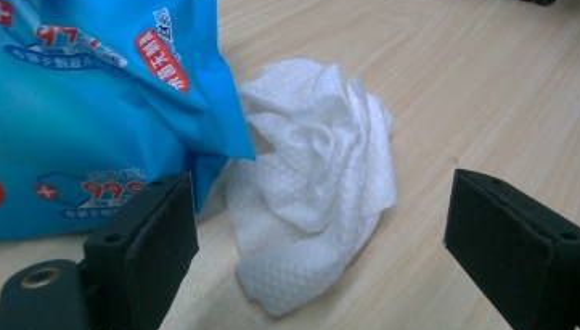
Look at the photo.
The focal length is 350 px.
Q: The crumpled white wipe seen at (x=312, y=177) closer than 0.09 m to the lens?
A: no
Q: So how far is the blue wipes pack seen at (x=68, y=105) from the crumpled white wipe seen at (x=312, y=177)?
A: roughly 0.092 m
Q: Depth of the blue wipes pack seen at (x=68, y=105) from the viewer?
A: roughly 0.107 m
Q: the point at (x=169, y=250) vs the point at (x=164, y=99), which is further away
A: the point at (x=164, y=99)
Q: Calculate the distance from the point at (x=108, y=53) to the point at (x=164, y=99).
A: roughly 0.021 m
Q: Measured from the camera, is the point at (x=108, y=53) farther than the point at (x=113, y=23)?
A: no
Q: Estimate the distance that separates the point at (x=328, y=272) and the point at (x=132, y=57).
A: roughly 0.113 m
